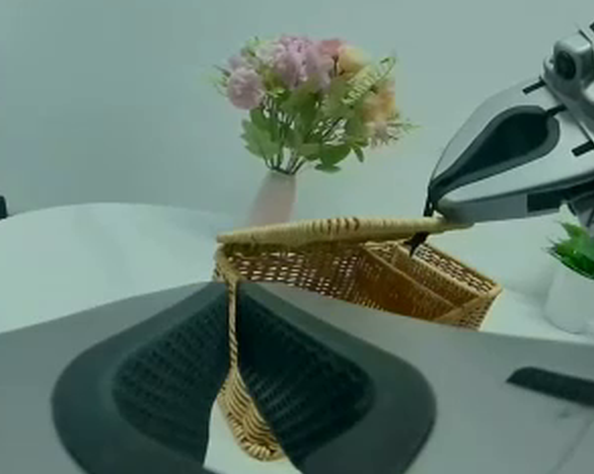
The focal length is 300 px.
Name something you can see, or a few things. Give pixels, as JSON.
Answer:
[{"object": "lifted lid", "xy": [325, 227]}]

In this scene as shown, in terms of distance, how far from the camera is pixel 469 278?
0.387 meters

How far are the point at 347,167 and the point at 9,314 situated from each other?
0.558m

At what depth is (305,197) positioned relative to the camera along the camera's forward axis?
0.618 m

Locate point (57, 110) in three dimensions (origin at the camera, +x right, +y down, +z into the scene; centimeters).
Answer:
(-64.6, -30.7, 61.8)

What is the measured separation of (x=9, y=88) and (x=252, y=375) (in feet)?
3.660

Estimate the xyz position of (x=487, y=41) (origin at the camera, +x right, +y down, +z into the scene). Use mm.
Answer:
(401, -350, 494)

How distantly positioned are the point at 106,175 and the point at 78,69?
304 mm

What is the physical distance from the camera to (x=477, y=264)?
631mm

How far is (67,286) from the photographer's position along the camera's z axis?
252mm

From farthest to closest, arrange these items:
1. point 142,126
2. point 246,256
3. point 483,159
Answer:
point 142,126 → point 246,256 → point 483,159

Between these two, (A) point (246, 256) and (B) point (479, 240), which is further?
(B) point (479, 240)

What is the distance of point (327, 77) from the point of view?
32.2cm

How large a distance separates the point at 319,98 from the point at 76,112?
2.228ft

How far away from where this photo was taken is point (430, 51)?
511 mm

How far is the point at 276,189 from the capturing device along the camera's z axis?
40.2 centimetres

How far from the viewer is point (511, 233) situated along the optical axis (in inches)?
23.99

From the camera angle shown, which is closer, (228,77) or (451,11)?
(228,77)
